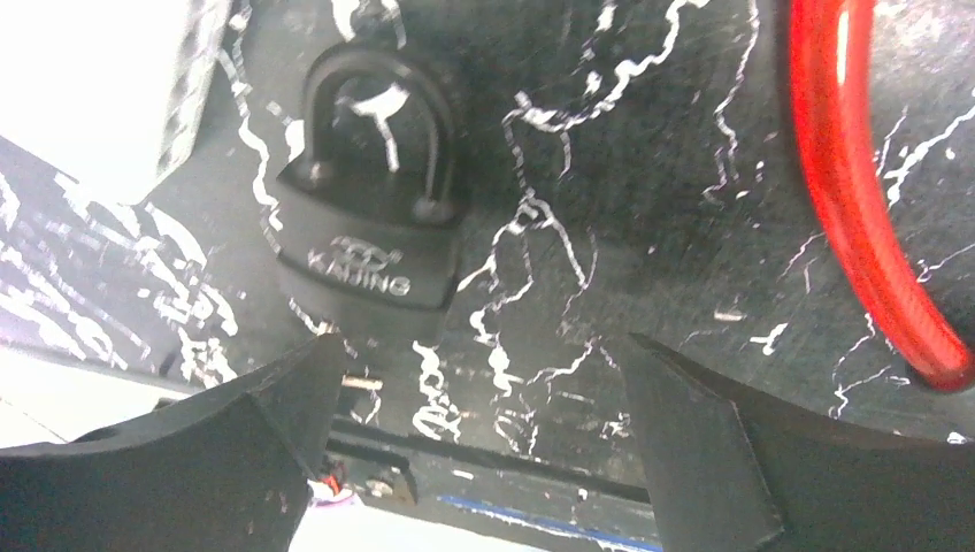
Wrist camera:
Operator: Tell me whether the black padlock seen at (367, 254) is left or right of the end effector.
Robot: left
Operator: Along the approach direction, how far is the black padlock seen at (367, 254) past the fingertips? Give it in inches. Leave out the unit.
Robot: 0.6
